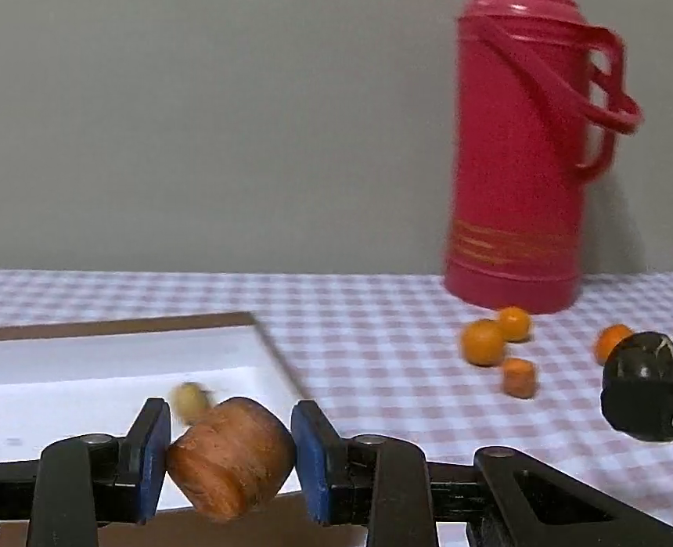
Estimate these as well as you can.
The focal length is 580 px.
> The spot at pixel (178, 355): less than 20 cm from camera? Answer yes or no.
No
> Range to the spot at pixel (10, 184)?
Approx. 63.8 cm
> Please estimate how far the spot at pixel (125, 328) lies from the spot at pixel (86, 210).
Approx. 32.6 cm
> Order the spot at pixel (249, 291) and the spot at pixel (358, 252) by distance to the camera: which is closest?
The spot at pixel (249, 291)
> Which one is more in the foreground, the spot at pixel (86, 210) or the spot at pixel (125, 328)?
The spot at pixel (125, 328)
